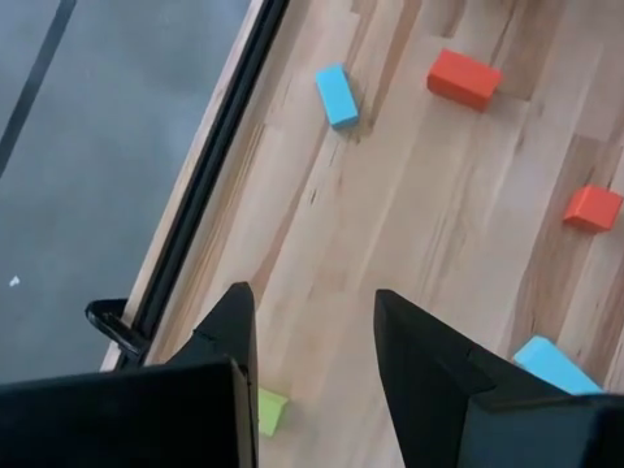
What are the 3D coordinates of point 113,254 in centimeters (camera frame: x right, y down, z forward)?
(-69.7, 7.1, 146.7)

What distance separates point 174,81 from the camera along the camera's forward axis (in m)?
1.52

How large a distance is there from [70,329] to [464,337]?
1665 millimetres

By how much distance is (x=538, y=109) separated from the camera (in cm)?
40.2

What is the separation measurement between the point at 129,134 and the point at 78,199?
0.30 m

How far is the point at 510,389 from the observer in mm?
62

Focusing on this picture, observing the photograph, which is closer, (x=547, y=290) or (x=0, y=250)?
(x=547, y=290)

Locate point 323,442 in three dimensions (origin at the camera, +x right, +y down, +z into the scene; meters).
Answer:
(0.010, 0.194, 0.388)

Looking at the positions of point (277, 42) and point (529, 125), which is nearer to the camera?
point (529, 125)

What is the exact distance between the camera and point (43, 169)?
157.8cm

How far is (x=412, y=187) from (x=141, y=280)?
30.0 cm

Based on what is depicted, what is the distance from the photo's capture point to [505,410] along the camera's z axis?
0.170ft

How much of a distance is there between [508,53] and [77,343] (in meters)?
1.55

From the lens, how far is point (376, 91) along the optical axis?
1.431 feet

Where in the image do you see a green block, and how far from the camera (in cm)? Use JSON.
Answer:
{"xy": [269, 412], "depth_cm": 37.9}

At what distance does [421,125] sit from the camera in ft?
1.38

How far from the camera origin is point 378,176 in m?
0.42

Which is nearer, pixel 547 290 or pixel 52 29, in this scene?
pixel 547 290
